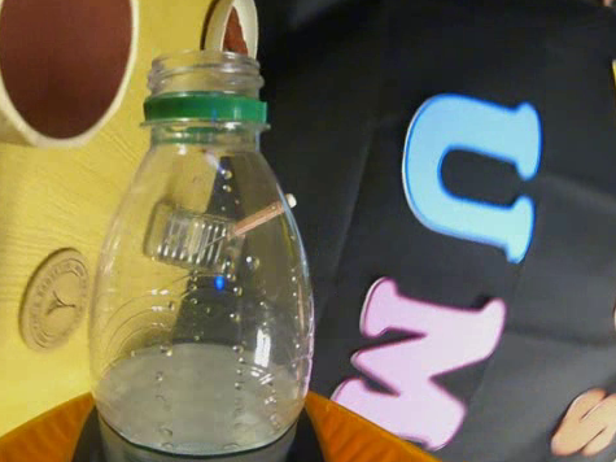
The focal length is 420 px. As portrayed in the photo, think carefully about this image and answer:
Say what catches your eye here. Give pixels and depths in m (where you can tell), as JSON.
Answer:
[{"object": "clear plastic bottle", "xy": [200, 308]}, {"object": "small round coaster", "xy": [55, 299], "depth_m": 0.274}]

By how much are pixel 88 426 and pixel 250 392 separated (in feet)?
0.18

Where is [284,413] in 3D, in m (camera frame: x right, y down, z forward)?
(-0.004, 0.055, 0.103)

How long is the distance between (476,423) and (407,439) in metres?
0.14

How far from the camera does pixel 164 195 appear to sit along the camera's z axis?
92 millimetres

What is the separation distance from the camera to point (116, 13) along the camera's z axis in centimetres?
14.9

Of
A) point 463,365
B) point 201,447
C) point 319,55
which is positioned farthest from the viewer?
point 319,55

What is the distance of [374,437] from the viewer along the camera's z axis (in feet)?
0.36

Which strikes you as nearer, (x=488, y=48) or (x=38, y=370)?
(x=38, y=370)

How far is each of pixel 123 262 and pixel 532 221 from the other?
83.9 cm

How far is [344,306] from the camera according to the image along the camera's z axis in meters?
0.73

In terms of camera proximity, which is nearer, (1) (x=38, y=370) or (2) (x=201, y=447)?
(2) (x=201, y=447)

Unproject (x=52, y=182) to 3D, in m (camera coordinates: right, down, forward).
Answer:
(-0.183, -0.041, 0.266)

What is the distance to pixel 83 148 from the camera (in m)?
0.30

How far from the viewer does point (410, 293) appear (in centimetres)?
73.6

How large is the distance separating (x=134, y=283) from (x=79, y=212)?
0.26 m

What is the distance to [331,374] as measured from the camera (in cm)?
71.0

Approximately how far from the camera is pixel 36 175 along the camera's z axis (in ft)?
0.81
